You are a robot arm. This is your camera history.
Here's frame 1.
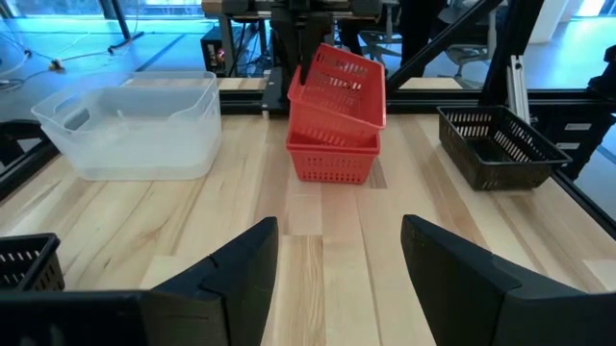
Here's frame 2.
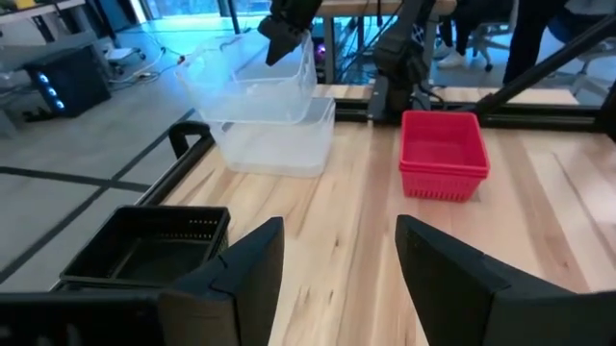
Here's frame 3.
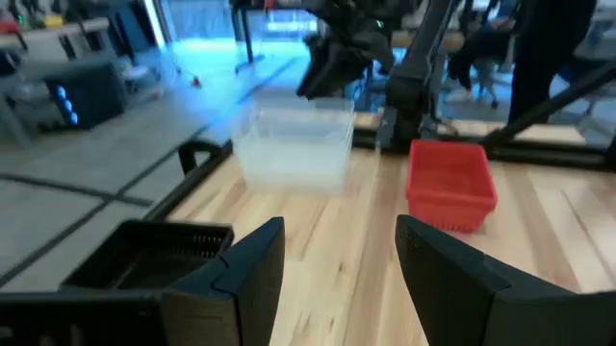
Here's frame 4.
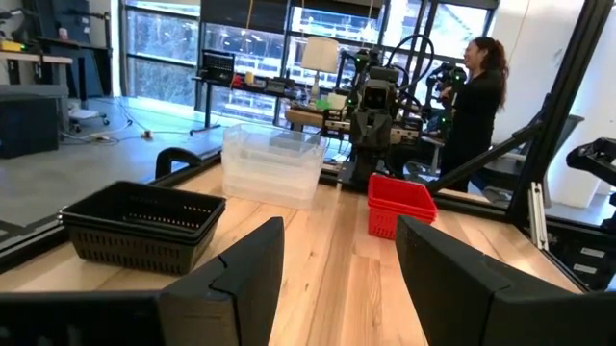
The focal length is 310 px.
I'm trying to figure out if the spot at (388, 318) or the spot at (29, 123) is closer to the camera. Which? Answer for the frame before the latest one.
The spot at (388, 318).
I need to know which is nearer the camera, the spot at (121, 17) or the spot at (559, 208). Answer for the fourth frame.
The spot at (559, 208).
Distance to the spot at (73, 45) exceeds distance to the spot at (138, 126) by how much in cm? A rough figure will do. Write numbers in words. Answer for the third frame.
Forty-five centimetres.
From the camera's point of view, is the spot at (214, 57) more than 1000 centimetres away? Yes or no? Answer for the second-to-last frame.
No.
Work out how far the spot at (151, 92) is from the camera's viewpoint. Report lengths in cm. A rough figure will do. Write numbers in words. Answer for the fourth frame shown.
Four hundred seventy-six centimetres.
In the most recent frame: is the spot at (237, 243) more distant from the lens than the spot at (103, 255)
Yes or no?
No.
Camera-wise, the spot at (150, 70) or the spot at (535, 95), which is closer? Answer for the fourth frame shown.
The spot at (535, 95).
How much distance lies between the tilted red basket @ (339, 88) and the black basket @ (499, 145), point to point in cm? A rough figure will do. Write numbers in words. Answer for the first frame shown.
Twenty-six centimetres.
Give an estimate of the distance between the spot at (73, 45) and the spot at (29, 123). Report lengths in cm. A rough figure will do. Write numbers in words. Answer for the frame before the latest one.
One hundred one centimetres.
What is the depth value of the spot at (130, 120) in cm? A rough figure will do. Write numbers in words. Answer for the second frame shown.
Two hundred sixty-eight centimetres.
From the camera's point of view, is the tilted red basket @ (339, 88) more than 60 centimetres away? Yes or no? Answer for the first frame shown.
No.
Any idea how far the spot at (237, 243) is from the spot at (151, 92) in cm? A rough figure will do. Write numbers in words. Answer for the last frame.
Five hundred forty-three centimetres.
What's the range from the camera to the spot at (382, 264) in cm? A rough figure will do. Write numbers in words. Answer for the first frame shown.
Thirty-one centimetres.
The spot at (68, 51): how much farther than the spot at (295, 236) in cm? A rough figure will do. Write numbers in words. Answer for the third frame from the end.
Two hundred thirty-six centimetres.
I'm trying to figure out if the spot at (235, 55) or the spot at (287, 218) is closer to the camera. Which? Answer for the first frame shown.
The spot at (287, 218).
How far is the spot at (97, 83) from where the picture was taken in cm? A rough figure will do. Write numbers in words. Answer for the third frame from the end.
Three hundred one centimetres.
